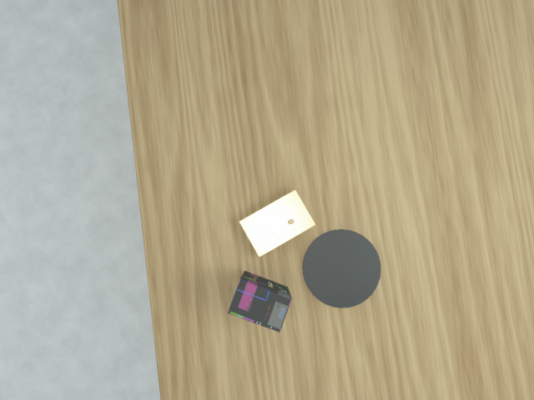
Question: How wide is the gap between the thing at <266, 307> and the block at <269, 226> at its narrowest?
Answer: 0.025 metres.

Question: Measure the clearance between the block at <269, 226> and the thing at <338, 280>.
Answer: 0.016 metres.

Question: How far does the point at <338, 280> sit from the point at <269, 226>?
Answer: 0.117 metres.

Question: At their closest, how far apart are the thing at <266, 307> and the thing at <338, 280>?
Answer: 0.024 metres.

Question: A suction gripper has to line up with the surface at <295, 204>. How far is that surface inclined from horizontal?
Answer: 0°.

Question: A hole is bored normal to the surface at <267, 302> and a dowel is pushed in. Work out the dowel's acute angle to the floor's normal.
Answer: 0°.

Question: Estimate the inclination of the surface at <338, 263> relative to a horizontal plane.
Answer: 0°.

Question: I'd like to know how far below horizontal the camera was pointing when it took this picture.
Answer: 86°.

